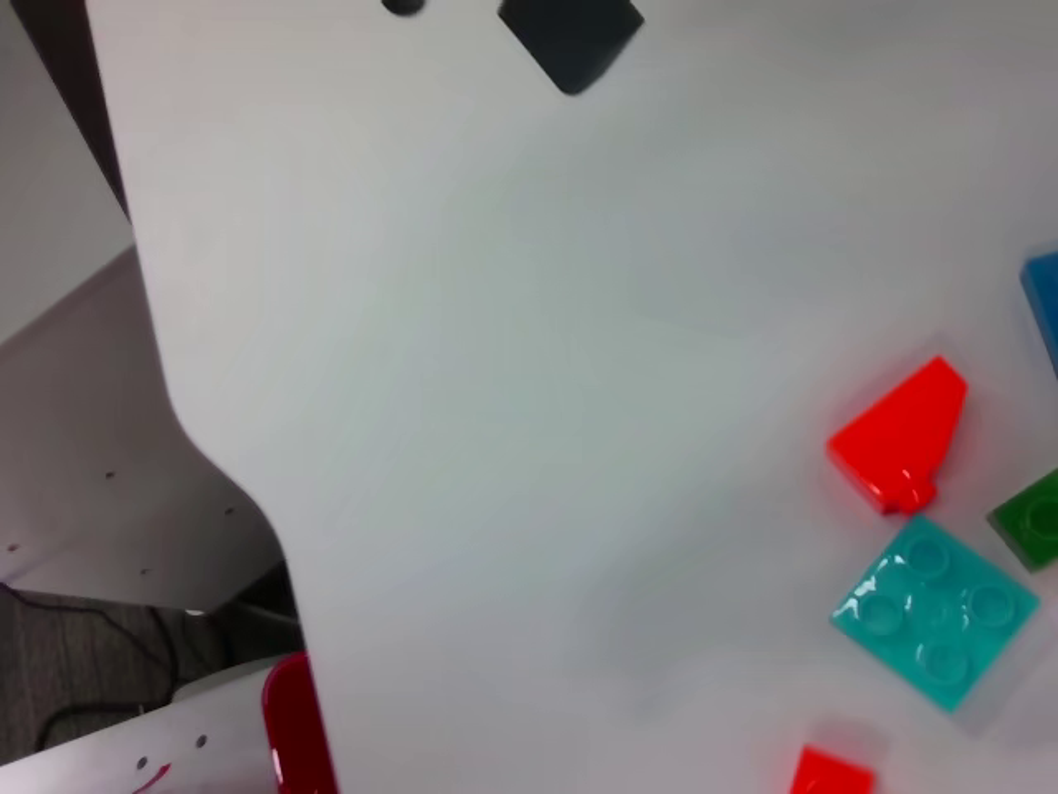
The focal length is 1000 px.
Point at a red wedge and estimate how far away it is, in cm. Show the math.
Pixel: (893, 437)
Endpoints: (857, 487), (964, 404)
Apparent size = sqrt((964 - 857)**2 + (487 - 404)**2) = 135 px
Physical size ~ 2.9 cm
Distance = focal length * physical size / apparent size = 1000 * 2.9 / 135 = 21.5 cm
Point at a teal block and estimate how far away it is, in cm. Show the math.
Pixel: (933, 611)
Endpoints: (891, 667), (978, 555)
Apparent size = sqrt((978 - 891)**2 + (667 - 555)**2) = 142 px
Physical size ~ 3.0 cm
Distance = focal length * physical size / apparent size = 1000 * 3.0 / 142 = 21.1 cm
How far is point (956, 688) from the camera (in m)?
0.208
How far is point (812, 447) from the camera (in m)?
0.235
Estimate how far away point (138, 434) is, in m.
0.708
